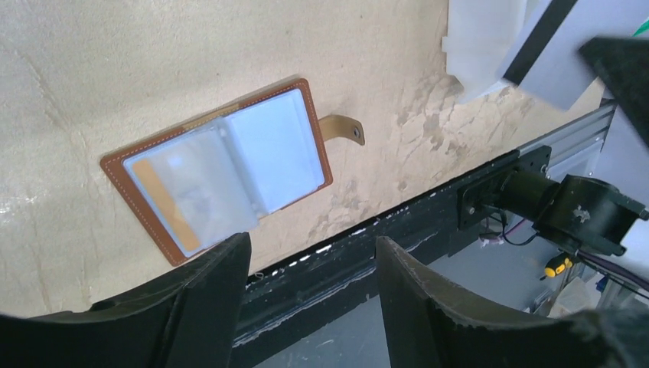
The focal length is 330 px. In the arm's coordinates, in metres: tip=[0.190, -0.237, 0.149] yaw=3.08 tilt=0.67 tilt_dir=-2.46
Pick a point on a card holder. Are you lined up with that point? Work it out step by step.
Card holder: pixel (230, 165)
Where the gripper would land if lowered straight down: (231, 158)
Gap right in the image: about -0.001 m
Gap up in the image: about -0.005 m
Image right, in the arm's axes = (cos(yaw), sin(yaw)) = (cos(3.08), sin(3.08)) = (-0.998, 0.062)
Image up, in the arm's axes = (-sin(yaw), cos(yaw)) = (-0.062, -0.998)
Move = gap right * image right + gap up * image up = -0.001 * (-0.998, 0.062) + (-0.005) * (-0.062, -0.998) = (0.001, 0.005) m
New position = tip + move = (0.190, -0.237) + (0.001, 0.005) = (0.191, -0.232) m
Length of the move = sqrt(0.001^2 + 0.005^2) = 0.005 m
Lined up (within 0.02 m)? 0.005 < 0.02, so yes
